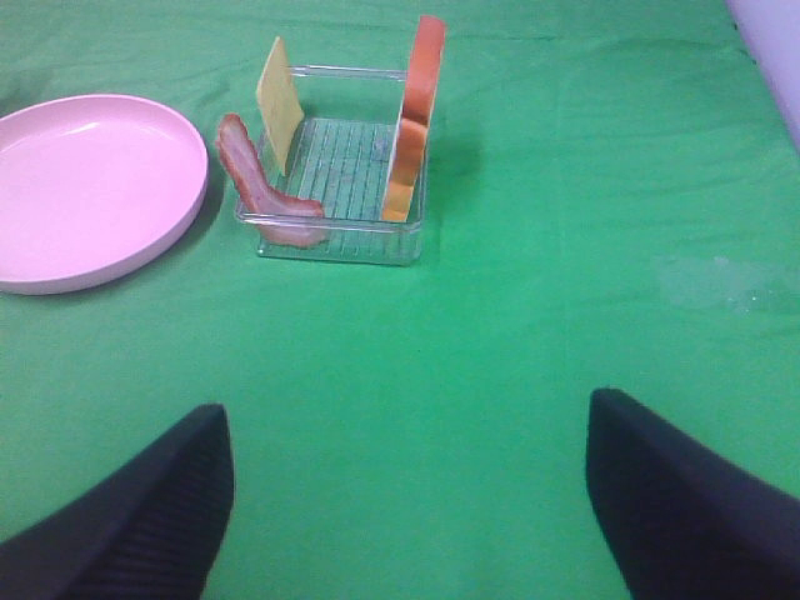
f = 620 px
tcp to the bacon strip located at column 263, row 199 along the approach axis, how far
In centimetres, please.
Around 35 centimeters

Should the hand be moved left or right to match up with the bacon strip located at column 263, row 199?
Left

